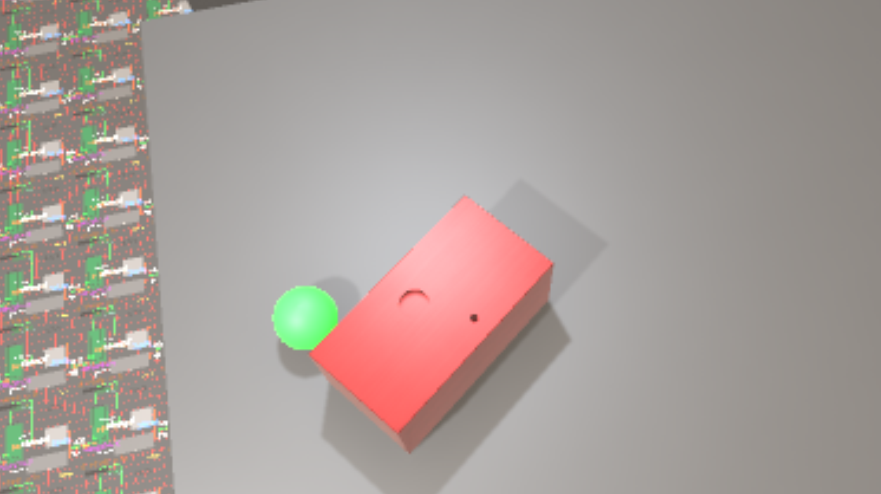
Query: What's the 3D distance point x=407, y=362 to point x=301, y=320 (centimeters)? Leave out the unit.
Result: 8.4
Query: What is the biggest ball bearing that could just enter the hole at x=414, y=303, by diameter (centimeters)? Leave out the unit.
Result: 2.0
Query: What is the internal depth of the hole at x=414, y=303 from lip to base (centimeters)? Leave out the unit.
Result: 0.4
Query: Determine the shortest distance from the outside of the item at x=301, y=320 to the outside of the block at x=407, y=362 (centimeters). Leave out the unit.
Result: 1.4
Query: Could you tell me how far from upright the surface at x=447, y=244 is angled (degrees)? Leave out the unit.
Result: 90
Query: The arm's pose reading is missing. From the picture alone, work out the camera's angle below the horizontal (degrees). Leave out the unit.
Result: 64
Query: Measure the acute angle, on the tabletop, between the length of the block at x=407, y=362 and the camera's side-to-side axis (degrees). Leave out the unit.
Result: 48
